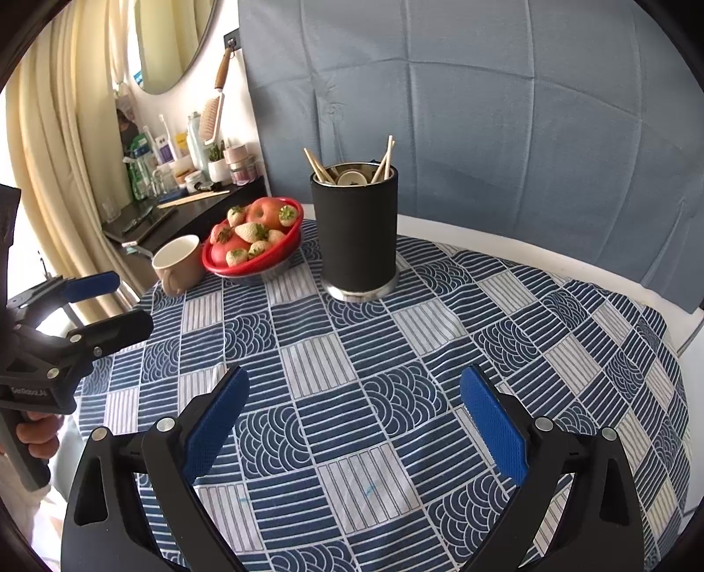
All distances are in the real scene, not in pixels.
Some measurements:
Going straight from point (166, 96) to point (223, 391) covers 98.2 cm.
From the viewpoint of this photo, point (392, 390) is 26.9 cm away.
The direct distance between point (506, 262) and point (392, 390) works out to 29.5 cm.
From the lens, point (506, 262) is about 40.0 cm away.
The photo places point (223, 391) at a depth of 8.9 cm.
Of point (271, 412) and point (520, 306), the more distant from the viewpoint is point (520, 306).
